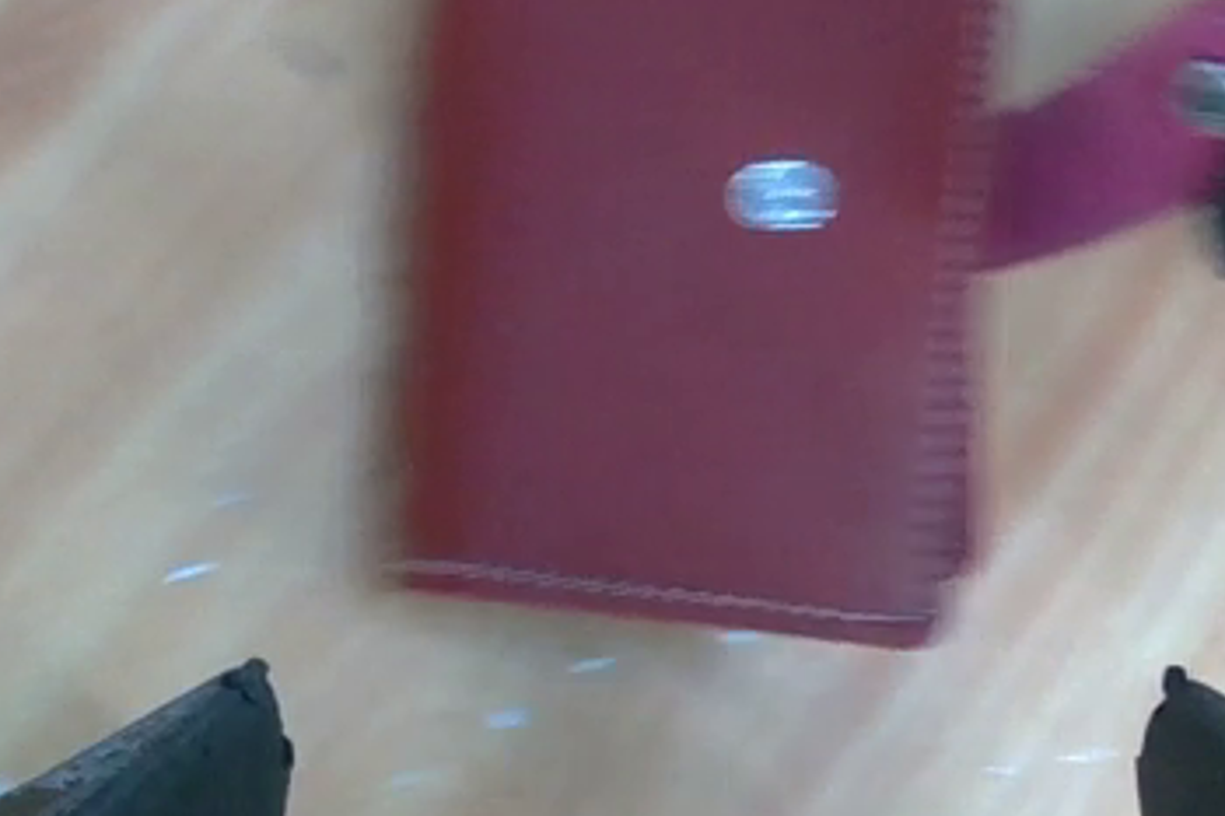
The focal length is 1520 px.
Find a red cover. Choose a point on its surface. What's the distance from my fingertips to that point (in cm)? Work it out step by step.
Where the fingertips would meet: pixel (712, 710), depth ≈ 14.9 cm
Red cover: pixel (715, 12), depth ≈ 18.5 cm
Ahead = object depth - fingertip depth = 18.5 - 14.9 = 3.6 cm
Right of the fingertips ≈ 0.0 cm
Down from the fingertips ≈ -8.1 cm
Straight-line distance = √(ahead² + right² + down²) = √(3.6² + 0.0² + (-8.1)²) = 8.9 cm
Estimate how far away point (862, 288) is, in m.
0.182
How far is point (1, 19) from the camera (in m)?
0.189
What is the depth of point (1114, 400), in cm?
24.2
